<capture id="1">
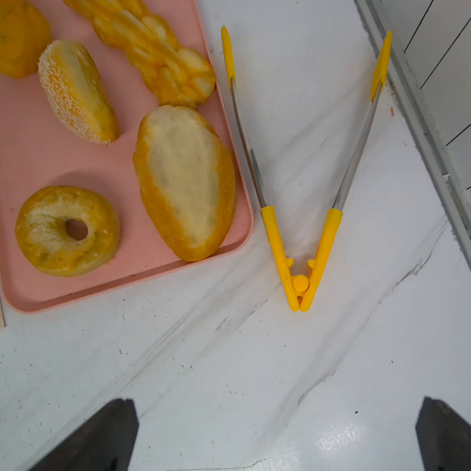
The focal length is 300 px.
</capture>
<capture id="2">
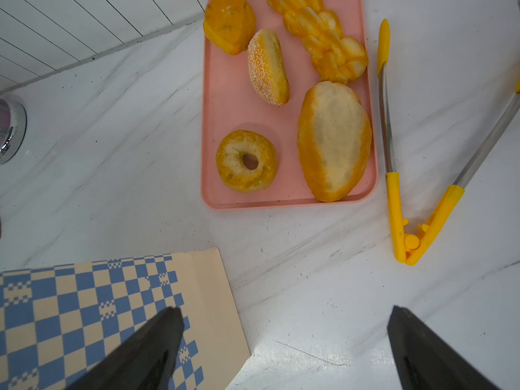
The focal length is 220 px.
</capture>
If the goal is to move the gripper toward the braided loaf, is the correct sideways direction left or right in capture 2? Right
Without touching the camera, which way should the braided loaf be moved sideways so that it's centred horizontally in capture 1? Right
